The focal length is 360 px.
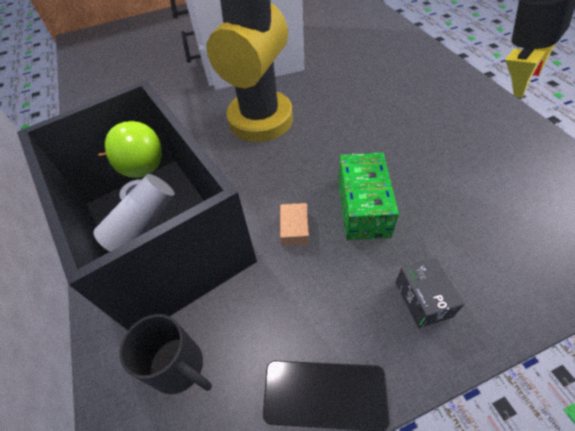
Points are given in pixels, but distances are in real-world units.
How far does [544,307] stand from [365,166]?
316 millimetres

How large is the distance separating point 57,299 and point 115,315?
0.794 metres

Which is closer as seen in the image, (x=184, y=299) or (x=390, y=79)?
(x=184, y=299)

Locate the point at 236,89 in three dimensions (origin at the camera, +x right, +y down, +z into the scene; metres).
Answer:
(-0.095, -0.237, 0.670)

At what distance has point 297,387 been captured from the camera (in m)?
0.439

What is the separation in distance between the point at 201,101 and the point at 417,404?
0.713 metres

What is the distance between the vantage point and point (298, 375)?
447 millimetres

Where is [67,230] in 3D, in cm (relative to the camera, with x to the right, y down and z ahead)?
(-26.1, 1.8, 42.4)

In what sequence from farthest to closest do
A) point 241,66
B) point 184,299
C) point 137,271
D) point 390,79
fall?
1. point 390,79
2. point 241,66
3. point 184,299
4. point 137,271

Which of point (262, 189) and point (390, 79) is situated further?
point (390, 79)

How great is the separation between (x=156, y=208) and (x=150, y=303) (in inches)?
5.24

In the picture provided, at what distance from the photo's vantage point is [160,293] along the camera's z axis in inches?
18.21

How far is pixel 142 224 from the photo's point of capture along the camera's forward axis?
512 mm

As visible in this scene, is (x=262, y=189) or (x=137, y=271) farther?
(x=262, y=189)

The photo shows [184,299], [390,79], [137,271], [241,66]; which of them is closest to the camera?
[137,271]

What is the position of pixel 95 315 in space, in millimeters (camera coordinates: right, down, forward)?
(-281, 147, 522)

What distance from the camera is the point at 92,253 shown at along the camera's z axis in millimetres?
472

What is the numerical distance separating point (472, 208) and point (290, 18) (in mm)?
533

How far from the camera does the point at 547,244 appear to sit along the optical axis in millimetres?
542

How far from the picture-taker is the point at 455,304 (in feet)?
1.469

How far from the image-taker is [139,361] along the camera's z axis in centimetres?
43.8

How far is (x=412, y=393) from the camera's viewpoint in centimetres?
43.4

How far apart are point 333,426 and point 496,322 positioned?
0.256 m
